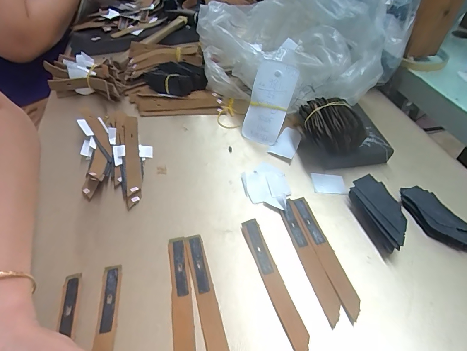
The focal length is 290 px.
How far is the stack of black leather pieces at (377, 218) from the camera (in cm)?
28.6
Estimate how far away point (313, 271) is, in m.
0.27
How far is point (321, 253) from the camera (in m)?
0.27
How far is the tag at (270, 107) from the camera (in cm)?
36.9
